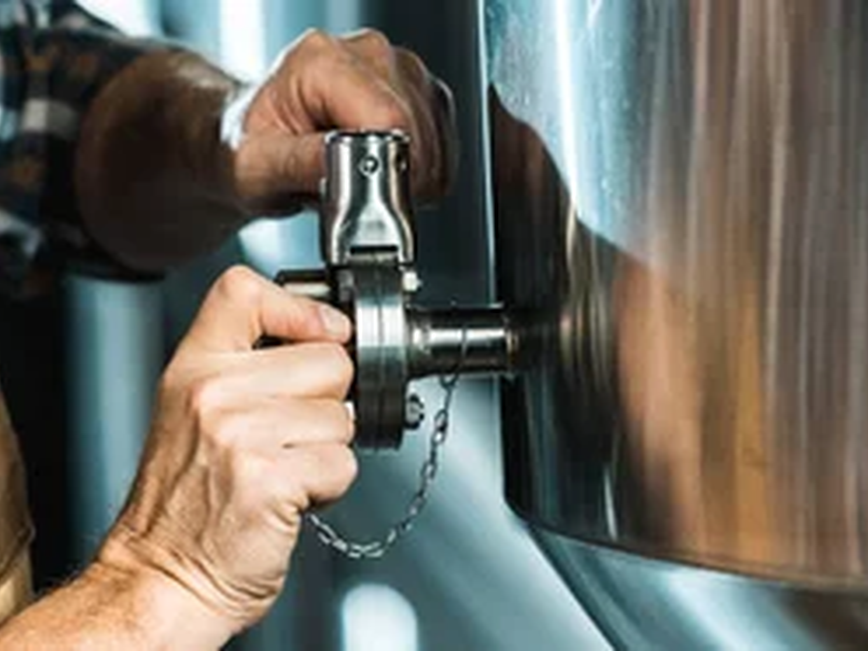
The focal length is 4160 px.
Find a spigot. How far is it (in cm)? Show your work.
Pixel: (390, 288)
Endpoints: (344, 134), (421, 418)
Size in pixels = sqrt((421 - 344)^2 + (418 - 134)^2) = 294 px
Physical size ≈ 10.9 cm
Depth = focal length * physical size / size in pixels = 4160 * 10.9 / 294 = 154.2 cm
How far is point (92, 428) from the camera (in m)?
2.03
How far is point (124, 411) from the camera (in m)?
2.02
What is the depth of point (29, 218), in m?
1.95
